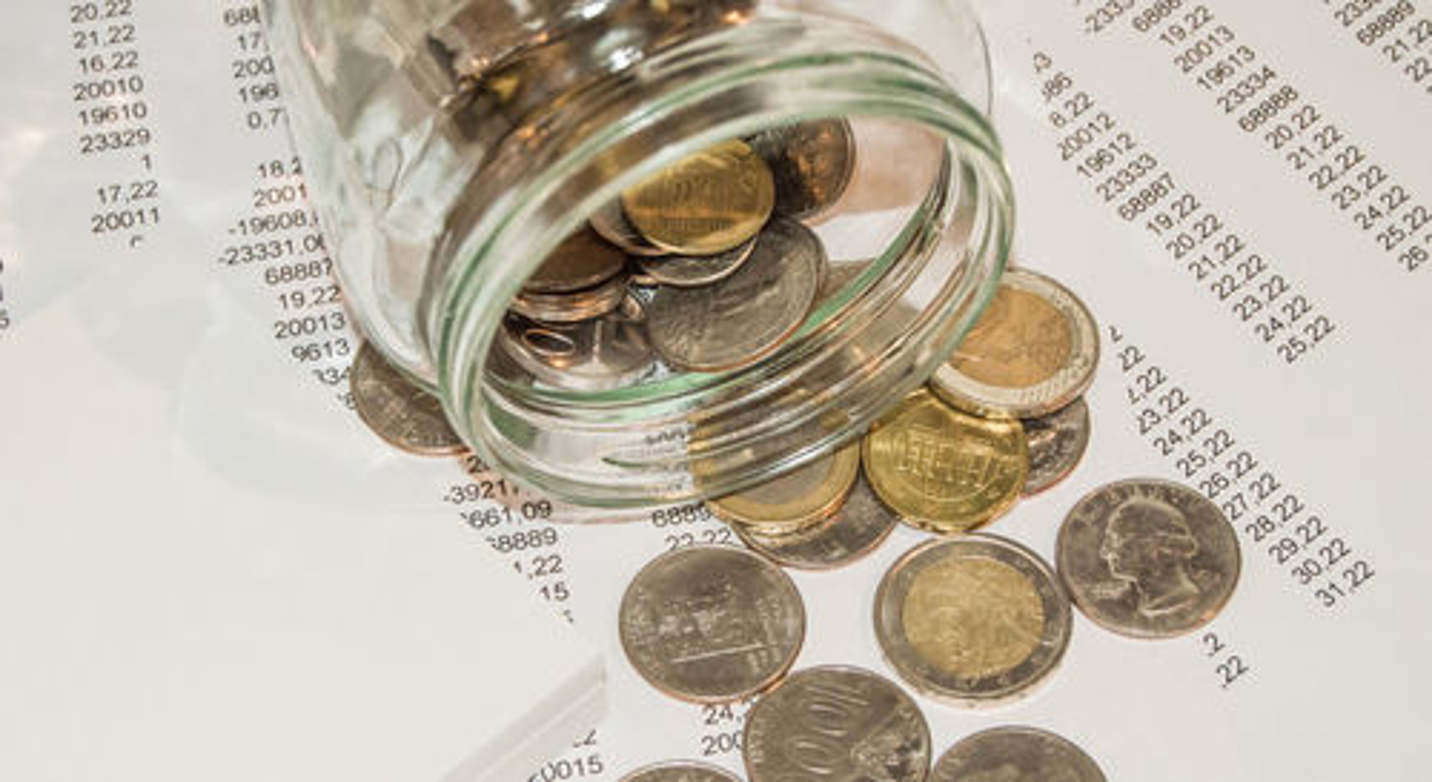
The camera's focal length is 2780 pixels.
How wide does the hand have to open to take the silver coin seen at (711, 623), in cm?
Best guess: 2.4 cm.
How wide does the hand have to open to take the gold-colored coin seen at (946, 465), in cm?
Best guess: 2.2 cm.
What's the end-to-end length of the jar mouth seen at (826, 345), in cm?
7.8 cm end to end.
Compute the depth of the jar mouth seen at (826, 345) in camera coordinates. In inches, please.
It's roughly 14.9 in from the lens.
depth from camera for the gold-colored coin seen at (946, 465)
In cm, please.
Looks like 37.3 cm.
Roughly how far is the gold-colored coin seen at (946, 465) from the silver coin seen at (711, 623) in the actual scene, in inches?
Around 1.5 in, point to point.
